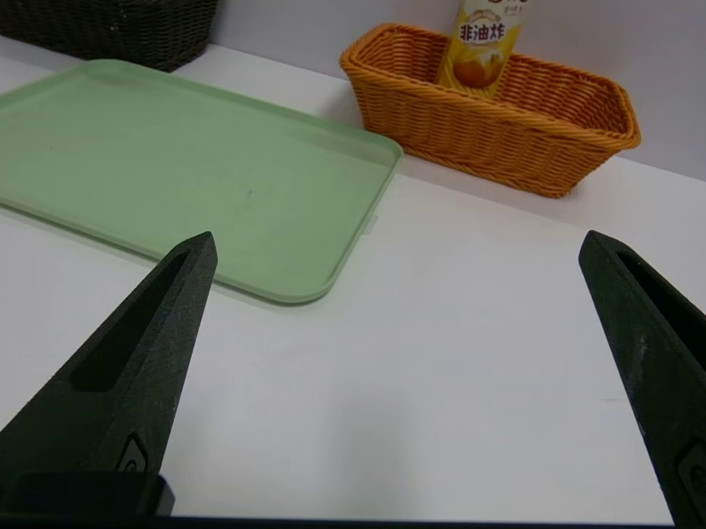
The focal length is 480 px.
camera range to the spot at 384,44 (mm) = 563
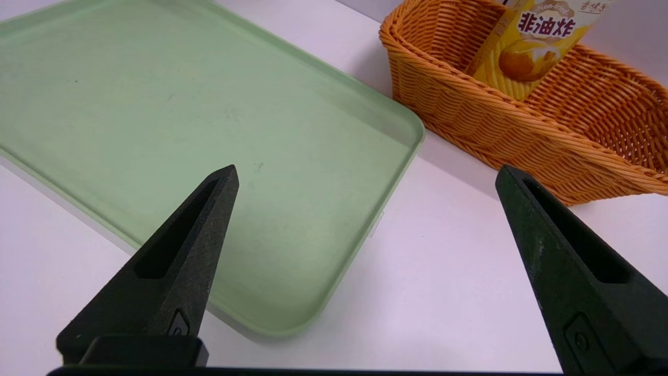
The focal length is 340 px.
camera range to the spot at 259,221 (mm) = 262
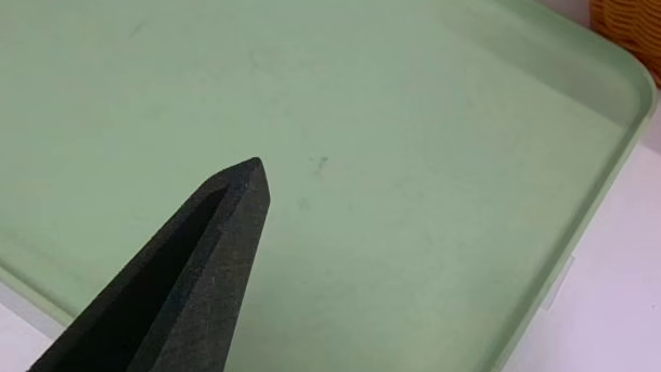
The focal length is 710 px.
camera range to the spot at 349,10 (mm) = 367
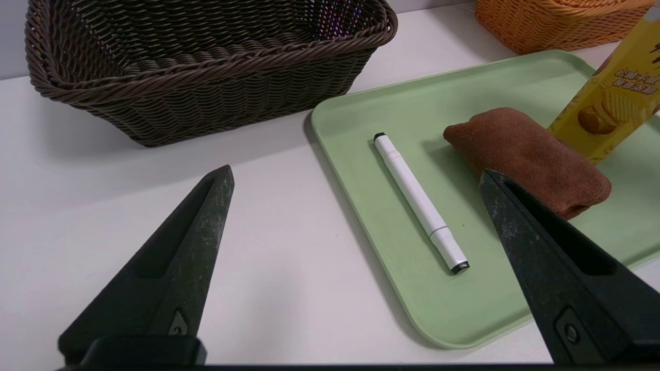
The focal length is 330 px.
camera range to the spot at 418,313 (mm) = 245
